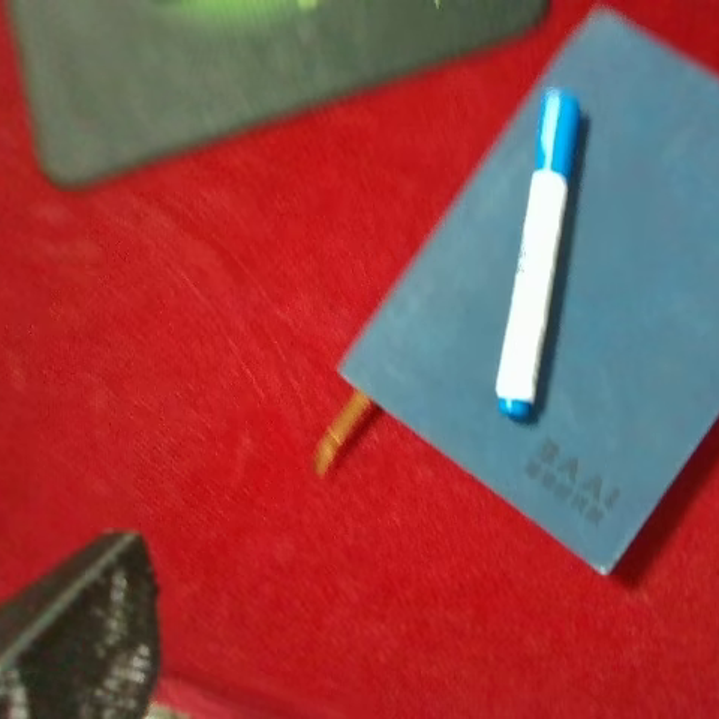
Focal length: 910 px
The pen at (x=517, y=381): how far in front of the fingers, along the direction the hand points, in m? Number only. 0.269
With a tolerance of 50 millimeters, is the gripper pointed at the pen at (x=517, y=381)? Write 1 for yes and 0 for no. 0
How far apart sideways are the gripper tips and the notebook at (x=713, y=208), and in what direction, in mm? right by 117
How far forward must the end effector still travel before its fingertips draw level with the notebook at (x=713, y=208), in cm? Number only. 30.9
